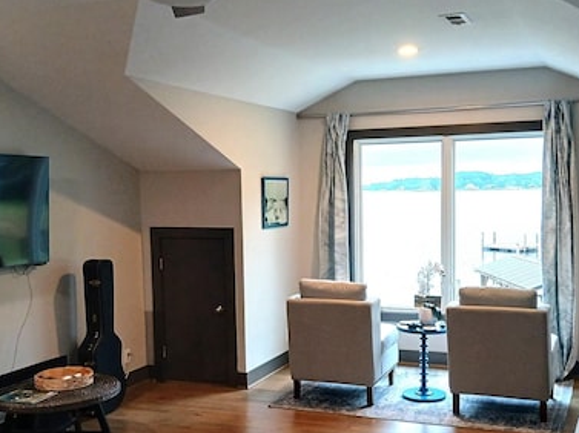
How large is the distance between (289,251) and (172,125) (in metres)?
2.09

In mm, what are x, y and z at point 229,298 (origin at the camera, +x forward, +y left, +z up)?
(6171, 496, -685)

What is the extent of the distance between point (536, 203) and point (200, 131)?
3.08m

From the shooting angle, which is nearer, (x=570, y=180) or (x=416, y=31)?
(x=416, y=31)

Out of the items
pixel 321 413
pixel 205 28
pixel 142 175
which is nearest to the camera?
pixel 205 28

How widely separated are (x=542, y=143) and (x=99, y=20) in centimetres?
403

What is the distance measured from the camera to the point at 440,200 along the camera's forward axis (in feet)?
22.7

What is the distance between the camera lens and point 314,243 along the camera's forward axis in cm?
727

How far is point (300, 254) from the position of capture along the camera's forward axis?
23.7 feet

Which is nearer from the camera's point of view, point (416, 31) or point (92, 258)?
point (416, 31)

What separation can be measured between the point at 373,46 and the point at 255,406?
2811 mm

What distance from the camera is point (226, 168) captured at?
6.07 m

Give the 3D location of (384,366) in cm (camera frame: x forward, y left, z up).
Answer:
(573, -74, -117)

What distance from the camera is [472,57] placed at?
227 inches

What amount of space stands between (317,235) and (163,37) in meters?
3.22

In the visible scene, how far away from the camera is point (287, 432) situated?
499cm

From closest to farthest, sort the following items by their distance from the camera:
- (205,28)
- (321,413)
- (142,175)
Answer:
(205,28) < (321,413) < (142,175)

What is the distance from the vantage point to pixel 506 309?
503cm

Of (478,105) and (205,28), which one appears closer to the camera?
(205,28)

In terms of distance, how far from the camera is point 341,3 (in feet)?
13.7

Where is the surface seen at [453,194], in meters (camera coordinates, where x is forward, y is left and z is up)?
(6.84, -1.52, 0.20)

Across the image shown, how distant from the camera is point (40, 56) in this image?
4.53 metres

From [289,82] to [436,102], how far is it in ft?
4.61
